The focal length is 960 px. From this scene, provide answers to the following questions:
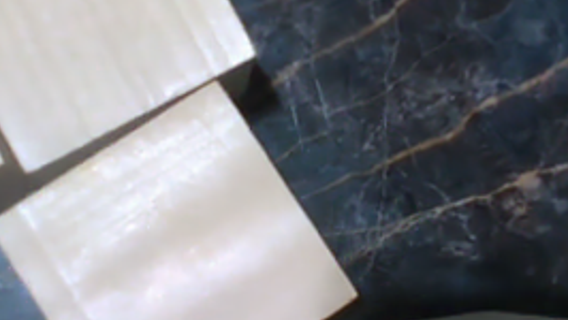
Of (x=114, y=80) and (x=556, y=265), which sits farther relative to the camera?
(x=556, y=265)

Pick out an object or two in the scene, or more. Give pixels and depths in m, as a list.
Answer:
- block (176, 280): 0.211 m

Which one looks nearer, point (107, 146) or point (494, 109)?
point (107, 146)

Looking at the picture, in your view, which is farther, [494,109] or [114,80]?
[494,109]

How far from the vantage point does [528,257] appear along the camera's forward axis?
10.87 inches

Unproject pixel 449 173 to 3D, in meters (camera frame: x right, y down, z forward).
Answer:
(0.047, 0.004, 0.276)

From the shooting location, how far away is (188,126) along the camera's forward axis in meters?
0.215

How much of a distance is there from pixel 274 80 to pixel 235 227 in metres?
0.073

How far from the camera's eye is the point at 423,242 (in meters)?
0.274

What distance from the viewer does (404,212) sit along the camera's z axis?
0.901 feet

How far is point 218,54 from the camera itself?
0.217 meters

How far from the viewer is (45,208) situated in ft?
0.690

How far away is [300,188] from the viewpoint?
27.3 centimetres

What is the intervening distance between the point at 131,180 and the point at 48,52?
0.034 meters

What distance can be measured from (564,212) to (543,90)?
0.035m

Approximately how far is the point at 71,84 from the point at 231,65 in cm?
3.6

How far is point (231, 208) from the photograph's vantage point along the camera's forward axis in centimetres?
21.4

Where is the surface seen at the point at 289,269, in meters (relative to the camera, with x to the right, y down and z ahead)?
(0.001, 0.024, 0.213)
